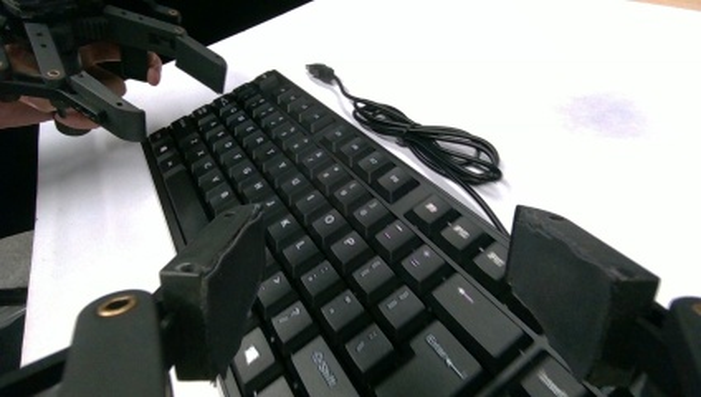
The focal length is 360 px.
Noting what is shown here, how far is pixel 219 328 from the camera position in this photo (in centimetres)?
6.5

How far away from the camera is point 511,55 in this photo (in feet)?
0.917

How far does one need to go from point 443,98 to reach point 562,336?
0.214 meters

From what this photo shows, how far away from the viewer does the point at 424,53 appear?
313mm

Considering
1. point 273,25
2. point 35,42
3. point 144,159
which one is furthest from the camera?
point 273,25

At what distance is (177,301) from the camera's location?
61 millimetres

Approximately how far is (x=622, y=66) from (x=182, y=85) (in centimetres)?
39.0

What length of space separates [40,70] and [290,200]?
0.154 m

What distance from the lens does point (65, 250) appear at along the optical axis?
238mm

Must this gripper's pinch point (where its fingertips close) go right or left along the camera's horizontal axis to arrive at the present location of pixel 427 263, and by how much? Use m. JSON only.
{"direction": "right", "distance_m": 0.023}

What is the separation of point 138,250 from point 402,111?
0.199 metres

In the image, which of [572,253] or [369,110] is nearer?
[572,253]

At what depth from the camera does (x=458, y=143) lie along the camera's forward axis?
211 mm

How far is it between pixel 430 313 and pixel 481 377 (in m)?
0.028

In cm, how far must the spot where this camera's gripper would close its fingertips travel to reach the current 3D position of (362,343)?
5.1

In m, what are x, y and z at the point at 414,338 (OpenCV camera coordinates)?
(0.024, 0.050, 0.130)

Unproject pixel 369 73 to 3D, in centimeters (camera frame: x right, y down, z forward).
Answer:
(1.7, -11.0, 31.1)

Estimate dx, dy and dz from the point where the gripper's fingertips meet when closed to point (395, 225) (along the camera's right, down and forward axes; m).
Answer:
(0.012, 0.004, 0.052)

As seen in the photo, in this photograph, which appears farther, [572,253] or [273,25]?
[273,25]

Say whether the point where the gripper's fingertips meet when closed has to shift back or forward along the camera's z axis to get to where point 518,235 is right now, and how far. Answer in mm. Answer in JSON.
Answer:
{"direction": "back", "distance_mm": 25}

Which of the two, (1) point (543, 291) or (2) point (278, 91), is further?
(2) point (278, 91)

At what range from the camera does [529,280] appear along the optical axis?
3.34 inches

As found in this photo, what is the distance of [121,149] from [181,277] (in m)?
0.314

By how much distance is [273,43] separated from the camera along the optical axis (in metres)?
0.407

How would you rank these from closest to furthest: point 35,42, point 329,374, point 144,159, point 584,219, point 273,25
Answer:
point 329,374, point 584,219, point 35,42, point 144,159, point 273,25

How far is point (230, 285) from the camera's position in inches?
2.74

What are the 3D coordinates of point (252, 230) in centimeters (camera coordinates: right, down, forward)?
(-2.1, 0.7, 7.9)
